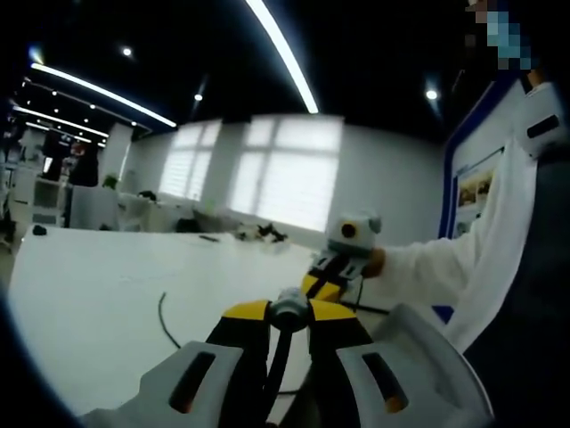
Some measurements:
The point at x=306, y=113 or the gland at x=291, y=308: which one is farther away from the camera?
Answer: the point at x=306, y=113
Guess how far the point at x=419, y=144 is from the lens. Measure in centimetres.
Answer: 214.7 cm
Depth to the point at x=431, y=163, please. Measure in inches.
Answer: 81.9 in
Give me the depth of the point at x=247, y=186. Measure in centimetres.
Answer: 292.1 cm
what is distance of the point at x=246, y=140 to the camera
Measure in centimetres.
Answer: 300.8 cm
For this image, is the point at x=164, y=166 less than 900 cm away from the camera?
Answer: yes
